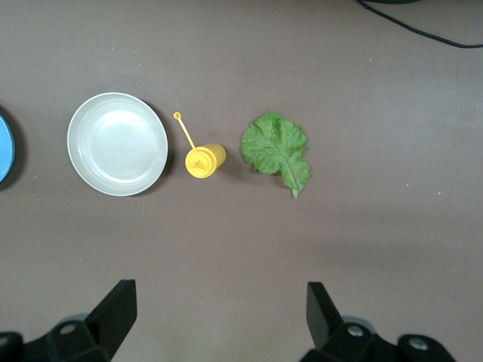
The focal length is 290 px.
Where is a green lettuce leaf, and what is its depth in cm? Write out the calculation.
Position in the image: (274, 142)
Endpoints: (249, 127), (309, 171)
Span in the image = sqrt((309 - 249)^2 + (171 - 127)^2) = 74 px
True span ≈ 14.4 cm
Distance from the camera = focal length * true span / span in the image = 290 * 14.4 / 74 = 56.4 cm
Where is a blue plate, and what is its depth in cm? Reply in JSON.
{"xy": [7, 146], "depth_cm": 57.7}
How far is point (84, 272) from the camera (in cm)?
63.6
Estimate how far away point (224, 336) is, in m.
0.65
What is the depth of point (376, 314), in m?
0.62
